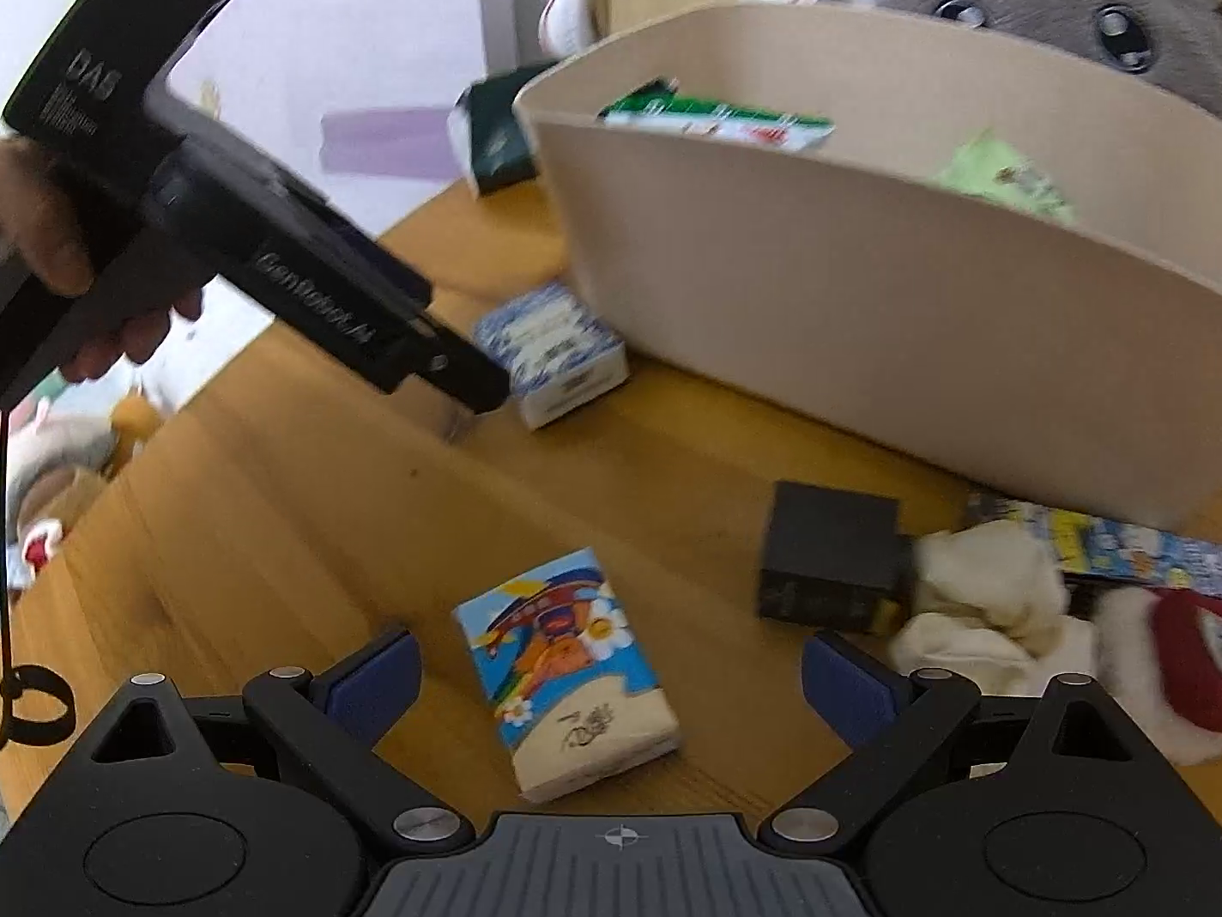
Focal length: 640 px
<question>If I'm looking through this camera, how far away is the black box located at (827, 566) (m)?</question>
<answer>Around 0.172 metres.</answer>
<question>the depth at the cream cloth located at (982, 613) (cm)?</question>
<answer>Around 14.9 centimetres.</answer>
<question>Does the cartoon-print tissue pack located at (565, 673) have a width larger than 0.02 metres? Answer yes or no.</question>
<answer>Yes.</answer>
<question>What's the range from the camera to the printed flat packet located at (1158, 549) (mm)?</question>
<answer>Around 156 millimetres.</answer>
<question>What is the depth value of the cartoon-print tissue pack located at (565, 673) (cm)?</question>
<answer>Around 17.8 centimetres.</answer>
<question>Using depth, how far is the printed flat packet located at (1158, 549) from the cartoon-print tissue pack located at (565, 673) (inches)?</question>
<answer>Around 7.8 inches.</answer>
